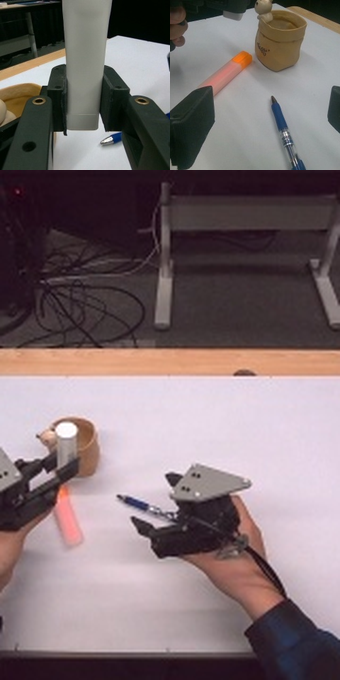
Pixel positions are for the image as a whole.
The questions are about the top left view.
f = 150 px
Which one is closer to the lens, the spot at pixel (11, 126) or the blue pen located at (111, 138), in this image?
The spot at pixel (11, 126)
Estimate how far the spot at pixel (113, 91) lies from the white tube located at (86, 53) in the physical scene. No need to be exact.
~25 mm
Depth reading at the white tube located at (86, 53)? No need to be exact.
~86 mm
